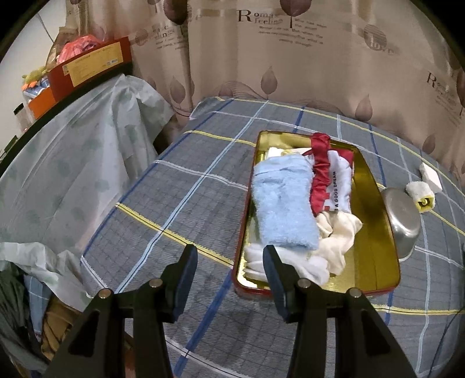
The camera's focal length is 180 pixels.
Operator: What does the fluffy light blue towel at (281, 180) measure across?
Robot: Approximately 0.057m
